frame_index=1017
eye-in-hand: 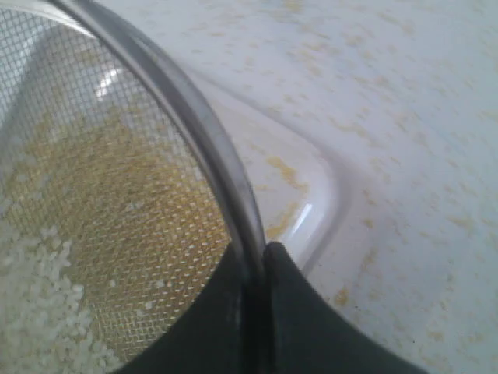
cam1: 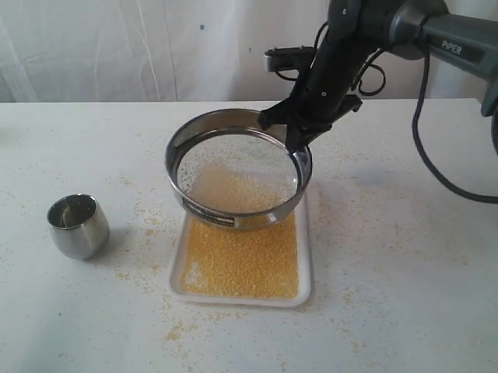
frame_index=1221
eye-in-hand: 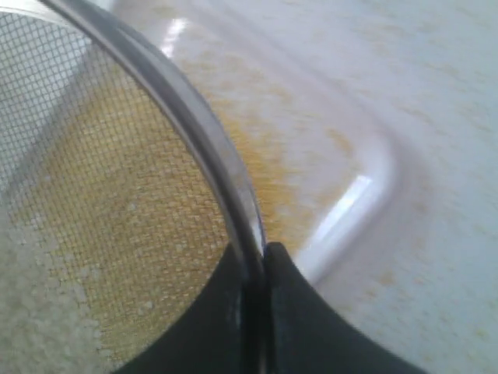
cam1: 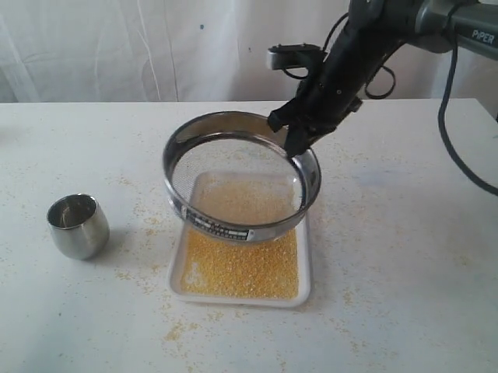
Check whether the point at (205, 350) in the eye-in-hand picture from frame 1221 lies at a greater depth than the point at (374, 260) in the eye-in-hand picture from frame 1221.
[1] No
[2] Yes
1
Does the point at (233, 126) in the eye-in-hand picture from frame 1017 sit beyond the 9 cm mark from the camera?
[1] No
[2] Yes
2
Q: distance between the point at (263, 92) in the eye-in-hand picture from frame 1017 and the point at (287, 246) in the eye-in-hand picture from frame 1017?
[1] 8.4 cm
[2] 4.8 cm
1
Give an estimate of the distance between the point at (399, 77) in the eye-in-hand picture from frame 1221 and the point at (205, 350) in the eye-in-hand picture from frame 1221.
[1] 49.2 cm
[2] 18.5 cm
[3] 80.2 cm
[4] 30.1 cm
2
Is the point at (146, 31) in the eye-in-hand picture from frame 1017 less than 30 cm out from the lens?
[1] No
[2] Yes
2
